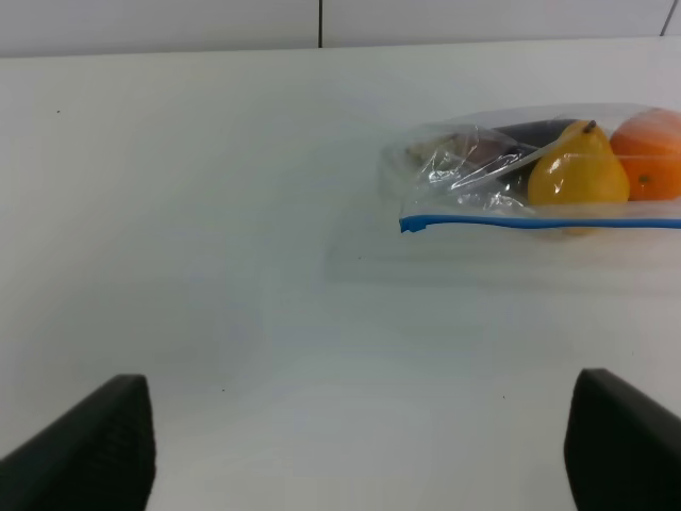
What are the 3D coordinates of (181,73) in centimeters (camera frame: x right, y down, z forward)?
(-16.1, -18.0, 66.1)

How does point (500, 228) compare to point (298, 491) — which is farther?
point (500, 228)

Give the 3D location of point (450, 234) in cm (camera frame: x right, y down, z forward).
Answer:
(8.4, -1.3, 48.9)

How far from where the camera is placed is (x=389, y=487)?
35.0 centimetres

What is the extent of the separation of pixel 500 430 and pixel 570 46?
1.549 ft

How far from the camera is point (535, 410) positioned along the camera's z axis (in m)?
0.382

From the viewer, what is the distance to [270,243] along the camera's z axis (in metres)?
0.485

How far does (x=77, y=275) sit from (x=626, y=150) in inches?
16.58

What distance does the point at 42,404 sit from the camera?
39.2cm

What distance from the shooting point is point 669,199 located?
51.3 cm

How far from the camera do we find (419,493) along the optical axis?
34.7cm

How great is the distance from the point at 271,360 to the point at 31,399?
0.145 metres

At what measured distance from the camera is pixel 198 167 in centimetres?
55.4

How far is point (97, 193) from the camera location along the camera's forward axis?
53.2 centimetres

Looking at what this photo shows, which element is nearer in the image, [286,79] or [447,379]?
[447,379]

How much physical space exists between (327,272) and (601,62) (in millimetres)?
399

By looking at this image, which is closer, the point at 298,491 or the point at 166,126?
the point at 298,491

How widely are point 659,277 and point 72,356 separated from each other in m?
0.398

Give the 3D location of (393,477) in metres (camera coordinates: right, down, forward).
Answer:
(0.029, 0.123, 0.354)

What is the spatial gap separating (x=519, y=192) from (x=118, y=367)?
31.7 cm

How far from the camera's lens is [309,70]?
66.3cm
